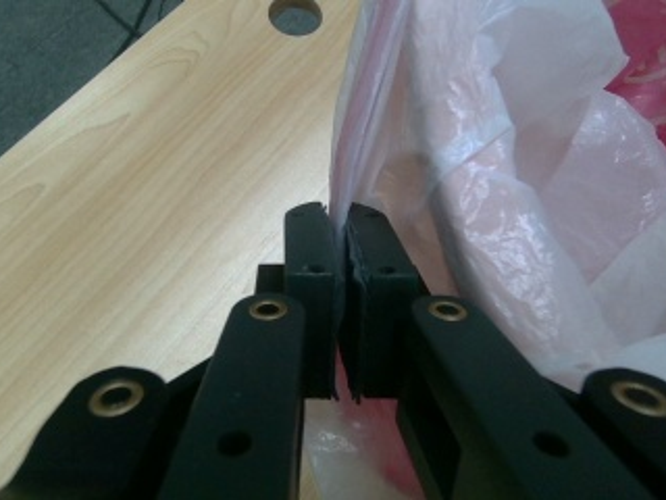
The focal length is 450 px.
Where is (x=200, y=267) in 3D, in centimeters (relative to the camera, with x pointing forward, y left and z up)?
(31.8, 9.5, -1.3)

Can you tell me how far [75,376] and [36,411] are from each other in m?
0.031

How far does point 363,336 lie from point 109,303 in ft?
0.881

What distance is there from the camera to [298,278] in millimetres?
85

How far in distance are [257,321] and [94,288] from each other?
275mm

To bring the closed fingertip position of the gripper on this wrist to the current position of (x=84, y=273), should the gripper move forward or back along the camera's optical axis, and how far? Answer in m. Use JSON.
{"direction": "forward", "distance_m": 0.192}

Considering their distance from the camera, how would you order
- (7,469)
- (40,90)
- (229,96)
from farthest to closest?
(40,90) > (229,96) > (7,469)

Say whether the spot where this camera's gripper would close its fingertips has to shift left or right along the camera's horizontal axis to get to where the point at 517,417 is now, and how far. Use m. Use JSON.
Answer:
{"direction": "right", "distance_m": 0.020}

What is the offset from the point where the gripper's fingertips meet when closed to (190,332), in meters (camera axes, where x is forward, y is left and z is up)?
(0.191, 0.100, -0.054)

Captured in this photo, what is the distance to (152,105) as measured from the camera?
35.4 centimetres

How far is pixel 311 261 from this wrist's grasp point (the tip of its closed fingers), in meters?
0.023

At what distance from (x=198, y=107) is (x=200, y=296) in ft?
0.516

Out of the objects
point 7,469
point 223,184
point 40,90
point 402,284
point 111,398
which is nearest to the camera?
point 111,398

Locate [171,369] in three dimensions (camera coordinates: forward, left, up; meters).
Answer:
(0.293, 0.107, -0.080)

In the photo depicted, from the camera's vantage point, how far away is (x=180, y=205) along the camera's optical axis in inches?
13.02

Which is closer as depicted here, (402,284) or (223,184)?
(402,284)

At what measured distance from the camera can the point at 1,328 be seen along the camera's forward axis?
0.934ft

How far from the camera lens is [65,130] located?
1.104ft

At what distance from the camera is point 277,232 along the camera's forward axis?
336 mm

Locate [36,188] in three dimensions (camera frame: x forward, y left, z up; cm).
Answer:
(31.8, 22.0, 4.5)

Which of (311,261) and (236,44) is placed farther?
(236,44)

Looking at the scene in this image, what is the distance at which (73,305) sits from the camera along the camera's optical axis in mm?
296

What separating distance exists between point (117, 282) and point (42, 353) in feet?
0.213

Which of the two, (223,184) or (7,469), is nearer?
(7,469)

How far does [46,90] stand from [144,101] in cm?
87.6

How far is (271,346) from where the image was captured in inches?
2.67

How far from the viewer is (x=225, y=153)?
35.0 centimetres
